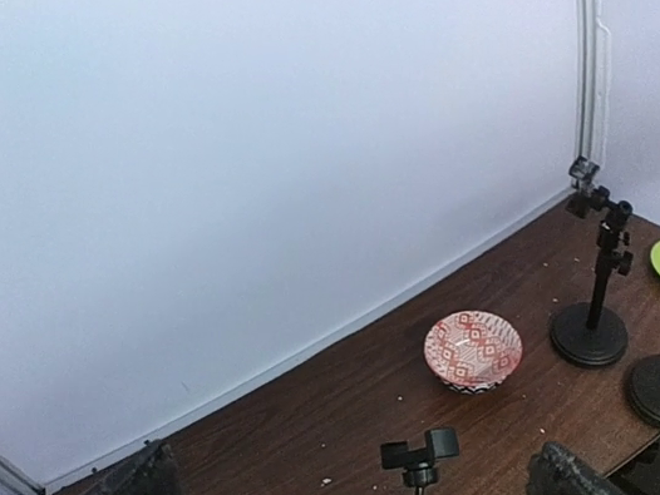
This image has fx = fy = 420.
Which object, pixel 403,229 or pixel 476,332, has more distance to the camera?
Answer:
pixel 403,229
I want to know how far pixel 77,377 is from pixel 403,229. Answer in centimetres. Number only.
Answer:
49.8
How far does the camera sit from pixel 291,234 in centimetres? Number only.
Answer:
53.0
Can you tell how far pixel 95,29 is from the camera in centimetres? Number only.
Answer:
32.8
